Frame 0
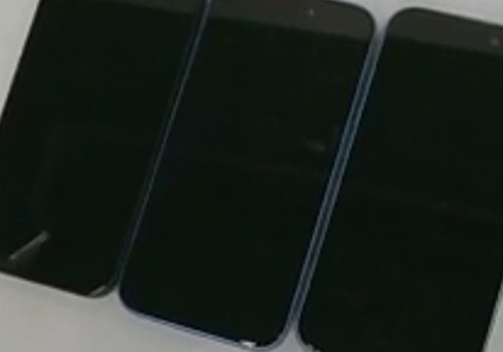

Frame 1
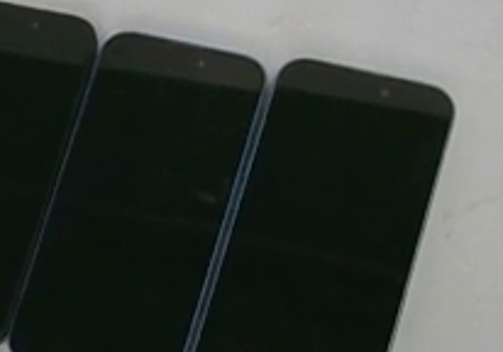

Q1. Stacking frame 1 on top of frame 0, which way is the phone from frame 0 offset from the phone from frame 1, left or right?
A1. right

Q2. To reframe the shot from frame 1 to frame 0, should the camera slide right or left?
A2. left

